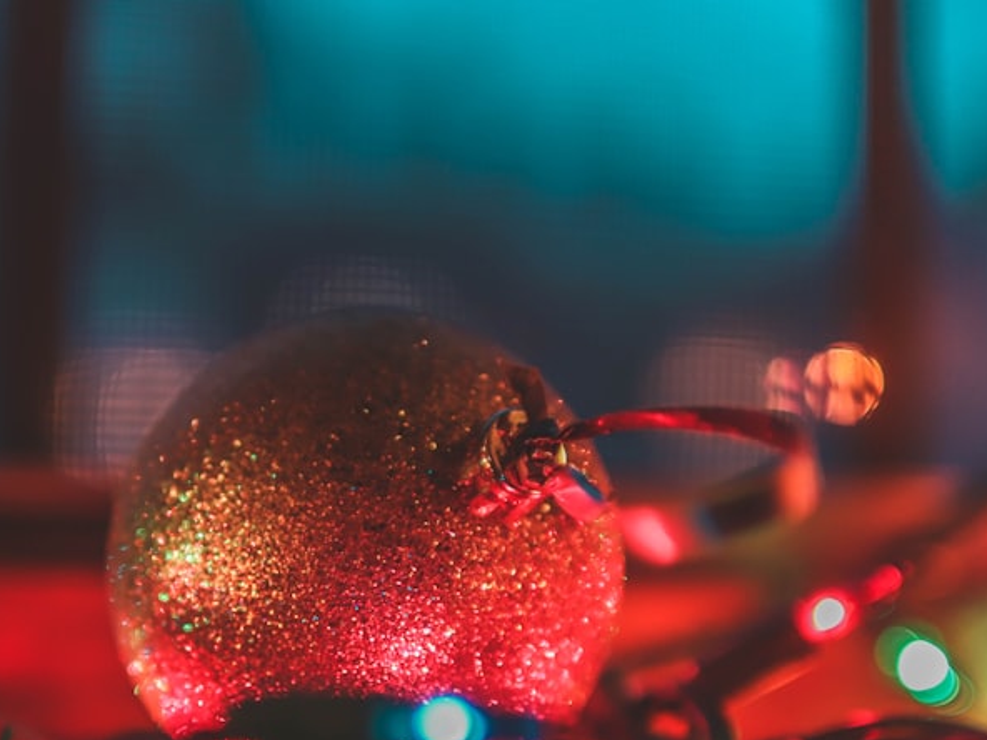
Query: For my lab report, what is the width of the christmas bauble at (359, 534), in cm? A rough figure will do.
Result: 6
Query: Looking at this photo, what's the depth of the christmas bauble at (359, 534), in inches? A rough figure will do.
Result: 9
